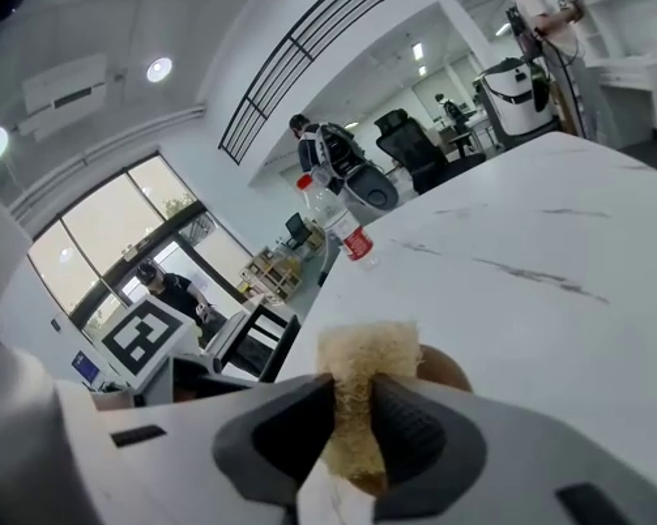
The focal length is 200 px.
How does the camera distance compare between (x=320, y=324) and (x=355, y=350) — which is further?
(x=320, y=324)

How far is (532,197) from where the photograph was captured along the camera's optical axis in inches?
8.07

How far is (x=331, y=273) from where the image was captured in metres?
0.551

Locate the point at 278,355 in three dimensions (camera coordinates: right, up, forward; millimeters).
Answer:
(-176, -316, 635)

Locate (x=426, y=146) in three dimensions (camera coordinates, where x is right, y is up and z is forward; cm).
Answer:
(83.9, 105.1, 150.3)

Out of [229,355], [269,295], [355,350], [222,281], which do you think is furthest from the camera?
[222,281]

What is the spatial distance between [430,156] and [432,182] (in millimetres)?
330

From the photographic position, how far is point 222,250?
423.0 cm

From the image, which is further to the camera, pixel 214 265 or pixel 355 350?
pixel 214 265

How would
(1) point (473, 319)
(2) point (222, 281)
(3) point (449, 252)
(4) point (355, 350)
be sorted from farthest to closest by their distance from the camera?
(2) point (222, 281) > (3) point (449, 252) > (1) point (473, 319) > (4) point (355, 350)

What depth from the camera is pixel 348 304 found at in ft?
1.208

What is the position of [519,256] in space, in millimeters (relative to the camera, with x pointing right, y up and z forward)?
(222, 11, 170)

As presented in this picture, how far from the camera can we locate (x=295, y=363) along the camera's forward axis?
0.344 metres

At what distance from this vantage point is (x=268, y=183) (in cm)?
499.6

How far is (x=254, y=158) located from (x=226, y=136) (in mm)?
1003

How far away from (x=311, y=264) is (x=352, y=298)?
3.642m

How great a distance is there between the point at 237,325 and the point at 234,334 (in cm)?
9.4

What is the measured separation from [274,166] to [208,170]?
1.604m

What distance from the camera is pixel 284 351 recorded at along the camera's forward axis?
662 mm

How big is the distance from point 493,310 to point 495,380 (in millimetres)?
75

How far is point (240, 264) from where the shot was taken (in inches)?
172.54

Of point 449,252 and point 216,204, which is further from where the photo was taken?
point 216,204

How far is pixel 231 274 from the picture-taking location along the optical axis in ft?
13.707
